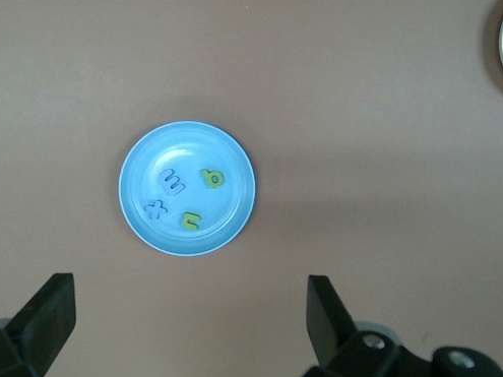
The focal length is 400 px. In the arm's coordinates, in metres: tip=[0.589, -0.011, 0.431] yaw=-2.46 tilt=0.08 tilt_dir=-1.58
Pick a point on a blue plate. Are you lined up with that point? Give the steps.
Blue plate: at (186, 175)
Spot straight below the gripper: (194, 183)
Gap right in the image ≈ -0.012 m
Gap up in the image ≈ 0.012 m
Image right, in the arm's axes = (cos(yaw), sin(yaw)) = (cos(-2.46), sin(-2.46)) = (-0.777, -0.630)
Image up, in the arm's axes = (-sin(yaw), cos(yaw)) = (0.630, -0.777)
Move = gap right × image right + gap up × image up = -0.012 × (-0.777, -0.630) + 0.012 × (0.630, -0.777) = (0.017, -0.002) m
New position = tip + move = (0.589, -0.011) + (0.017, -0.002) = (0.606, -0.013) m
Length of the move = √(0.017² + (-0.002)²) = 0.017 m
Lined up (within 0.02 m)? 0.017 < 0.02, so yes
